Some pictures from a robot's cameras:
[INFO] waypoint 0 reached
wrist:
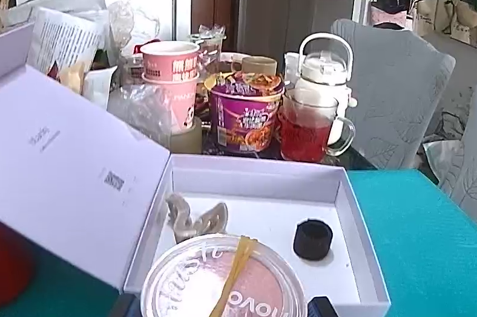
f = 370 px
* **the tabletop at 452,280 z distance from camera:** 36.5 centimeters.
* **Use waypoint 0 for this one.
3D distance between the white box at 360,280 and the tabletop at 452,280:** 13.0 centimeters.
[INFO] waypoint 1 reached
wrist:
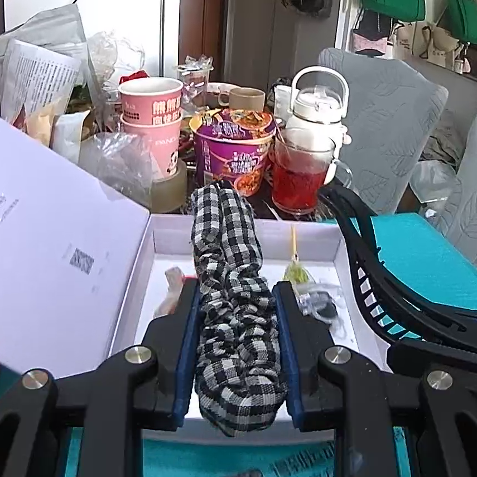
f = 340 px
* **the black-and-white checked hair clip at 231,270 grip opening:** 2.4 centimeters.
